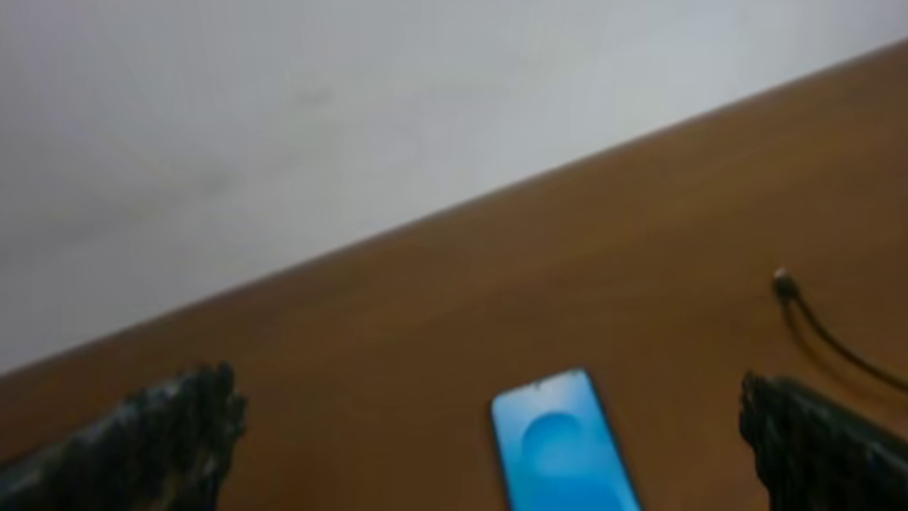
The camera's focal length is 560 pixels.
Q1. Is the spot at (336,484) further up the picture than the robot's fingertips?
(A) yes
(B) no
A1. (B) no

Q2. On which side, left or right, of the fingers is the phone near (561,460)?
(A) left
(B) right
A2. (B) right

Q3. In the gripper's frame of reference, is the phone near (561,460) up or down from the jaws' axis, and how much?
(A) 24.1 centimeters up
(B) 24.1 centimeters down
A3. (B) 24.1 centimeters down

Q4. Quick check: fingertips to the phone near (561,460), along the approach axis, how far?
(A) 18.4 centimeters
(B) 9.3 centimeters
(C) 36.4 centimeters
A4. (A) 18.4 centimeters

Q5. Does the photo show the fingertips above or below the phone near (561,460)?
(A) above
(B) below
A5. (A) above

